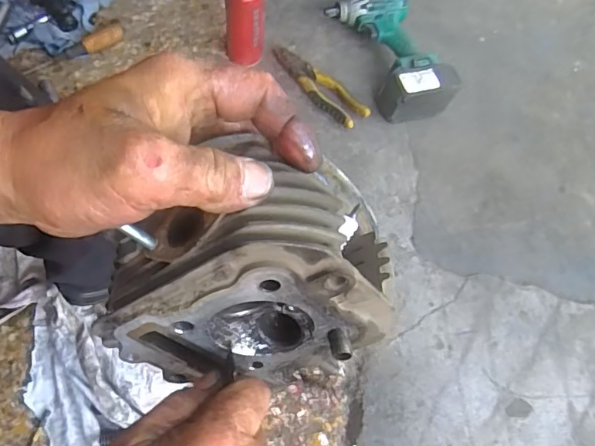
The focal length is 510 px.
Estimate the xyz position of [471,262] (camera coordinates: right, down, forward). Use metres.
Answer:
(0.254, 0.060, 0.774)

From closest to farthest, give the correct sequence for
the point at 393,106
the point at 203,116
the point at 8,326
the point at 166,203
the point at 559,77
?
the point at 166,203
the point at 203,116
the point at 8,326
the point at 393,106
the point at 559,77

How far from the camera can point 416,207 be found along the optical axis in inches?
30.99

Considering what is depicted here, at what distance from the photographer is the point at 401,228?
30.15 inches

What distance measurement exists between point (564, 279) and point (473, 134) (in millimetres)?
266

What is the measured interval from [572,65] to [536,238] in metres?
0.38

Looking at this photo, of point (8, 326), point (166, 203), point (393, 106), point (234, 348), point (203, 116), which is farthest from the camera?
point (393, 106)

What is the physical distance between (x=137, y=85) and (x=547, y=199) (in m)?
0.81

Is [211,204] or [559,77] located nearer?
[211,204]

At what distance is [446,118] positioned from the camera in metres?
0.87

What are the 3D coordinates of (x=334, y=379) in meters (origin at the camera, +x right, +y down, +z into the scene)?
(0.046, 0.203, 0.656)

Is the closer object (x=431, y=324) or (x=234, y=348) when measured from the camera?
(x=234, y=348)

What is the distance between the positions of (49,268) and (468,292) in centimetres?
55.9

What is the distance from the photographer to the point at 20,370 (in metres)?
0.62

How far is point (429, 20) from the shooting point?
3.087ft

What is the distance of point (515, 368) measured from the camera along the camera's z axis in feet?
2.38

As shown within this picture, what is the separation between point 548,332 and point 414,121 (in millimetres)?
375

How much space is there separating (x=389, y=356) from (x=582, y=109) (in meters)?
0.61

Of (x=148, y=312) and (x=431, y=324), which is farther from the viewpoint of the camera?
(x=431, y=324)

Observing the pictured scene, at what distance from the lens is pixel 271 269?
212mm

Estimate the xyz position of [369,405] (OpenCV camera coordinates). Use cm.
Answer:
(9.0, 23.4, 65.1)

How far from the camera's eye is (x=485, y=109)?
897mm

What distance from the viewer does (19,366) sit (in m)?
0.62
